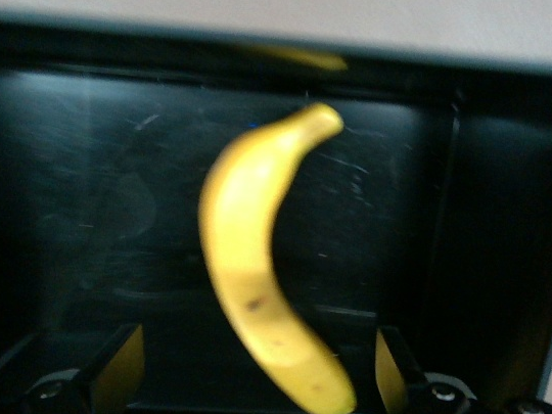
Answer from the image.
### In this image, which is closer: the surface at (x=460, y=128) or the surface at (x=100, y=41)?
The surface at (x=100, y=41)

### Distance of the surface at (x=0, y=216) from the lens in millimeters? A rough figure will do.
Roughly 236 mm

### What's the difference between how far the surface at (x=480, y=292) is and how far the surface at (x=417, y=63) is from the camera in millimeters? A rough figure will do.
Roughly 73 mm

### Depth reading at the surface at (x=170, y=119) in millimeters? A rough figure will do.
Roughly 225 mm

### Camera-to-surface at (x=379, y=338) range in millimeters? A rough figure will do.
Roughly 143 mm

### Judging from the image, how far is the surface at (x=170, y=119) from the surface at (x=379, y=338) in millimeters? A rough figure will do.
Roughly 160 mm

